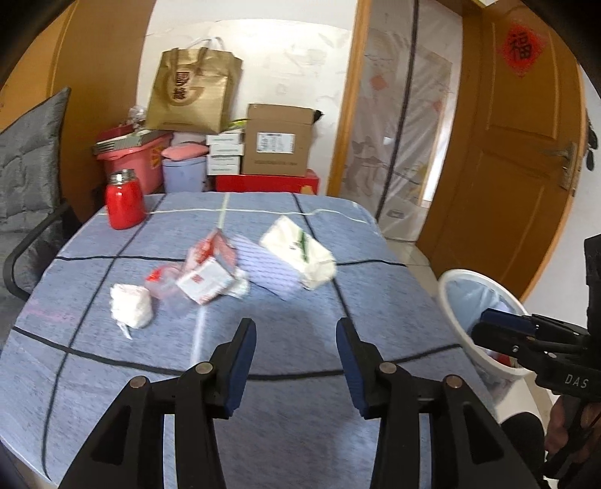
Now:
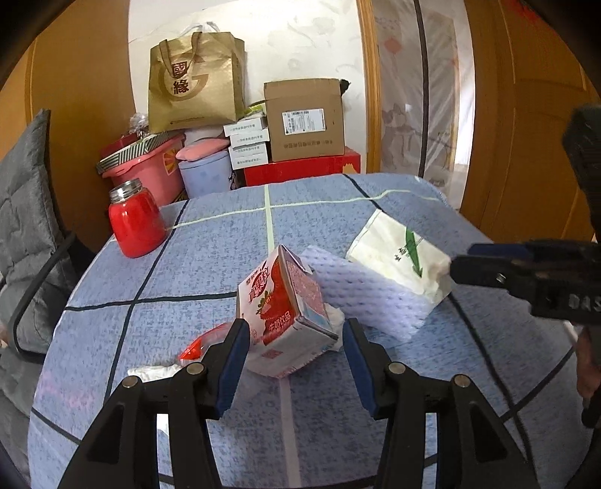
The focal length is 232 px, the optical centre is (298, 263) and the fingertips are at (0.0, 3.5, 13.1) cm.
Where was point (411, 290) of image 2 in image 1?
[296, 268]
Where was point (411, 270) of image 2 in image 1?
[300, 257]
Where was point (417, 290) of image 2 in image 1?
[300, 269]
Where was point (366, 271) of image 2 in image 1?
[268, 252]
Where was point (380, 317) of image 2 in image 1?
[270, 281]
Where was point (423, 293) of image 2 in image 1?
[304, 271]
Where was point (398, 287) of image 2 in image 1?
[286, 264]
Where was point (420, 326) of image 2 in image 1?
[298, 293]
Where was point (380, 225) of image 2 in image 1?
[285, 226]
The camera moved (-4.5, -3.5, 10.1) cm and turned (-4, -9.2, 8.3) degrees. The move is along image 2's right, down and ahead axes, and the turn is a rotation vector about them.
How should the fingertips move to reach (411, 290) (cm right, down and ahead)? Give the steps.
Match in image 1: (296, 268)
Lens distortion: too large to triangulate
Depth by eye ≈ 14.9 cm
Right of the camera ≈ 8.0 cm
Down from the camera ≈ 2.0 cm
From the fingertips = (right, down, depth) − fingertips = (8.0, 2.0, 14.9) − (0.0, 3.5, 13.1) = (8.0, -1.5, 1.8) cm
Between the fingers? no
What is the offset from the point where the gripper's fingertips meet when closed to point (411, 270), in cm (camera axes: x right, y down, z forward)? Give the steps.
Match in image 1: (300, 257)
Lens distortion: too large to triangulate
Depth by eye ≈ 16.3 cm
Right of the camera ≈ 8.8 cm
Down from the camera ≈ 0.6 cm
From the fingertips = (right, down, depth) − fingertips = (8.8, 0.6, 16.3) − (0.0, 3.5, 13.1) = (8.8, -2.9, 3.2) cm
Between the fingers? no
